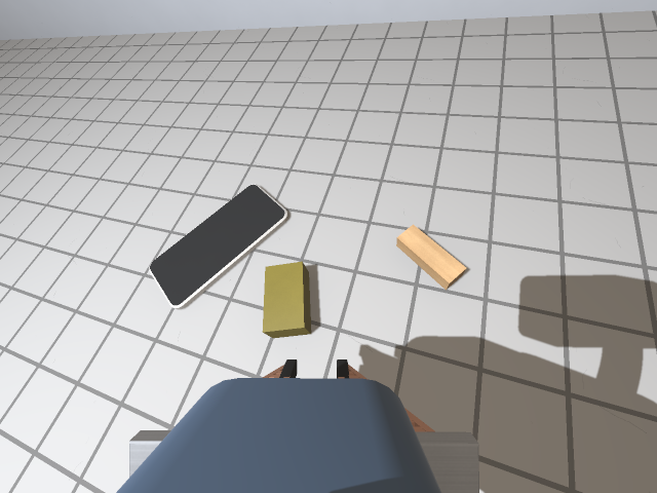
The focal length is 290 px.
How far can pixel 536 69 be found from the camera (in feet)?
1.143

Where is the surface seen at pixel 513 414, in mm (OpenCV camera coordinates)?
(126, 114, 195)

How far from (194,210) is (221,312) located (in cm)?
13.8

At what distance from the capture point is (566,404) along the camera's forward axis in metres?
0.193

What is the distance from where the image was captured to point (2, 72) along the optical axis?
648 mm

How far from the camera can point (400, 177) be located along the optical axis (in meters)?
0.308

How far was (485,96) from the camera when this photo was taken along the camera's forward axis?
34.3 centimetres

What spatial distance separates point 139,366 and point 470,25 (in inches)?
23.21

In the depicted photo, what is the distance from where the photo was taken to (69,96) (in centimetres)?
53.5

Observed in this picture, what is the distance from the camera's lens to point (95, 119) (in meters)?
0.477

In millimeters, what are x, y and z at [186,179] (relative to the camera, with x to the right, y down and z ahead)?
(-181, -86, 367)

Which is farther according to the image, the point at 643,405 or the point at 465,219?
the point at 465,219

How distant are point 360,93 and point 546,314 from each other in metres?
0.329

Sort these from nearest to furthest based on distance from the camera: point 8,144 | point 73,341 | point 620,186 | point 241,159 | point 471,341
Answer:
point 471,341
point 620,186
point 73,341
point 241,159
point 8,144

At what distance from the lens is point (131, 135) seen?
437 mm

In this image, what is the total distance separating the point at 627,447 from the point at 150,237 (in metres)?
0.439

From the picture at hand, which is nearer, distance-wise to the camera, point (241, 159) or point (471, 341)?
point (471, 341)

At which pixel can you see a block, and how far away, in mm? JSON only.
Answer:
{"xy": [286, 301], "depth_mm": 237}

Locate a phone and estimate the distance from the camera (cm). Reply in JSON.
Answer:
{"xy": [217, 245], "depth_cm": 29.8}
